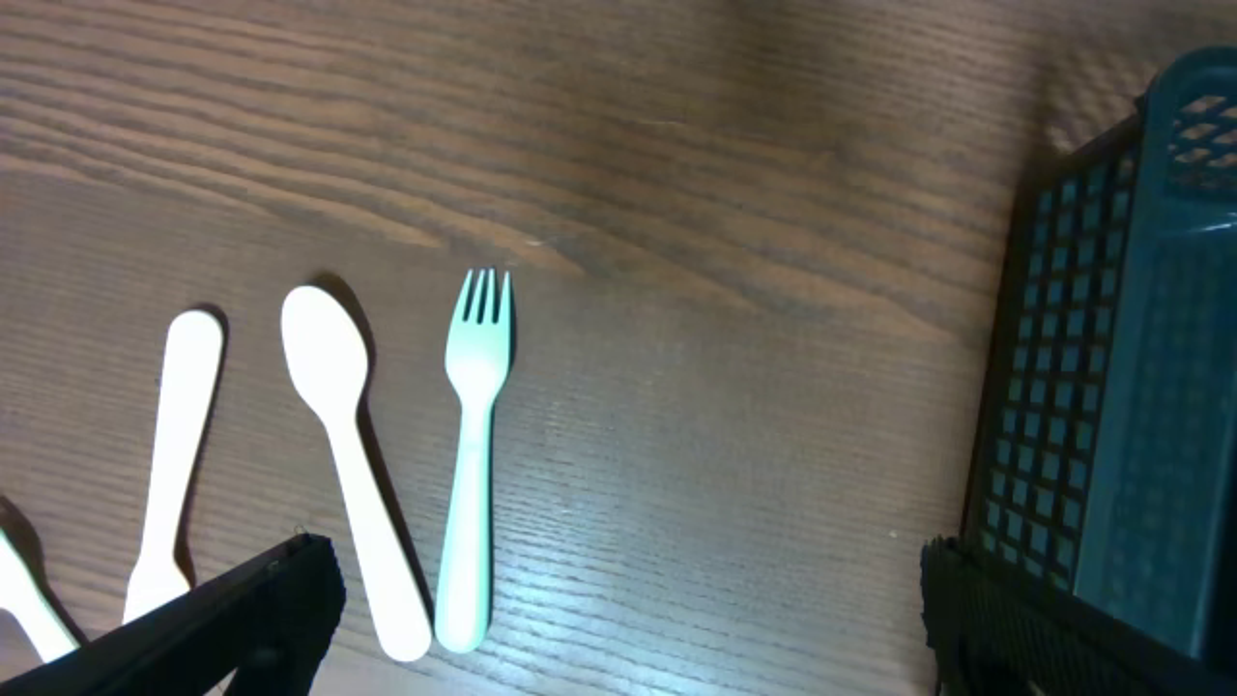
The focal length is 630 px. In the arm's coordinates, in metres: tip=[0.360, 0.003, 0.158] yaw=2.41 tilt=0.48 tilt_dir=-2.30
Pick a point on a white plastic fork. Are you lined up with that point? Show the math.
White plastic fork: at (478, 339)
Spot straight below the gripper: (620, 440)
Error right in the picture ≈ -0.059 m
Error up in the picture ≈ 0.041 m
Picture right, in the arm's axes = (cos(yaw), sin(yaw)) = (cos(2.41), sin(2.41)) = (-0.744, 0.668)
Picture up, in the arm's axes = (-sin(yaw), cos(yaw)) = (-0.668, -0.744)
Move = error right · picture right + error up · picture up = -0.059 · (-0.744, 0.668) + 0.041 · (-0.668, -0.744) = (0.017, -0.070) m
Target = tip + move = (0.360, 0.003) + (0.017, -0.070) = (0.377, -0.067) m
Length of the move = √(0.017² + (-0.070)²) = 0.072 m
Lined up (within 0.02 m)? 0.072 ≥ 0.02, so no
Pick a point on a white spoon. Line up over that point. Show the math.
White spoon: at (323, 345)
Spot straight below the gripper: (620, 440)
Error right in the picture ≈ -0.123 m
Error up in the picture ≈ 0.039 m
Picture right, in the arm's axes = (cos(yaw), sin(yaw)) = (cos(2.41), sin(2.41)) = (-0.744, 0.668)
Picture up, in the arm's axes = (-sin(yaw), cos(yaw)) = (-0.668, -0.744)
Move = error right · picture right + error up · picture up = -0.123 · (-0.744, 0.668) + 0.039 · (-0.668, -0.744) = (0.065, -0.111) m
Target = tip + move = (0.360, 0.003) + (0.065, -0.111) = (0.425, -0.108) m
Length of the move = √(0.065² + (-0.111)²) = 0.129 m
Lined up already (within 0.02 m)? 0.129 ≥ 0.02, so no
